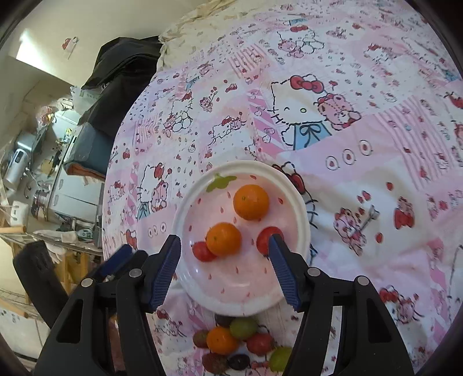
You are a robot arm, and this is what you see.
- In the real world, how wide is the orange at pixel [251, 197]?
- 4.2cm
